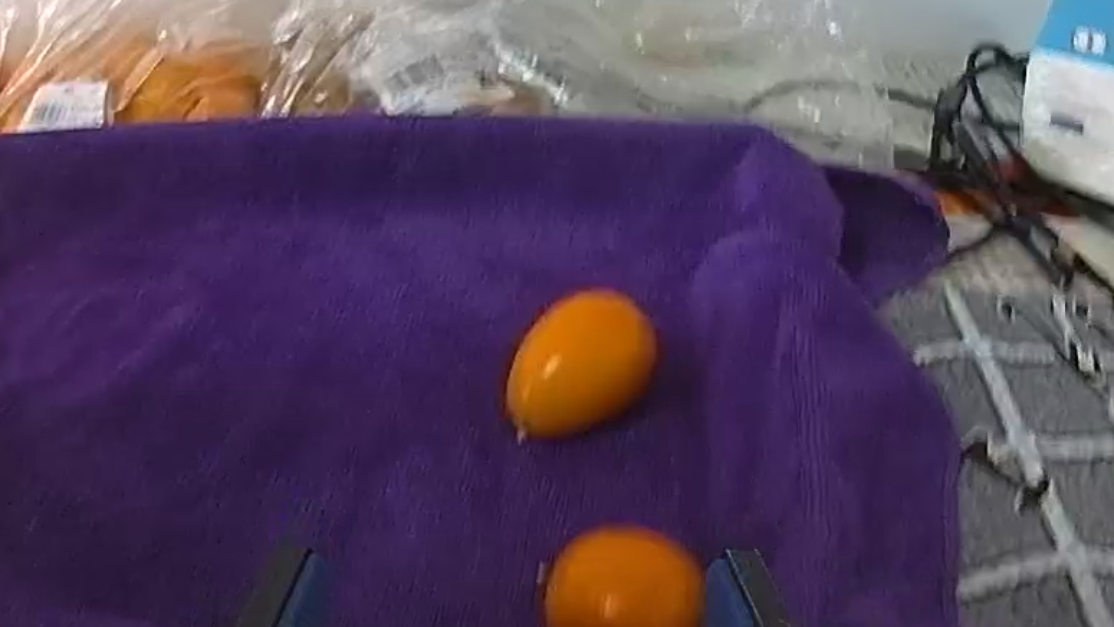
> Grasp planning: width of the oval orange fruit near column 590, row 353?
Probably around 4.3 centimetres.
> What's the z-distance of the purple towel near column 239, row 340 from the camera?
The purple towel near column 239, row 340 sits about 26.7 centimetres away.
> How far is the oval orange fruit near column 590, row 353 from where the picture was taken?
Approximately 22.0 centimetres.
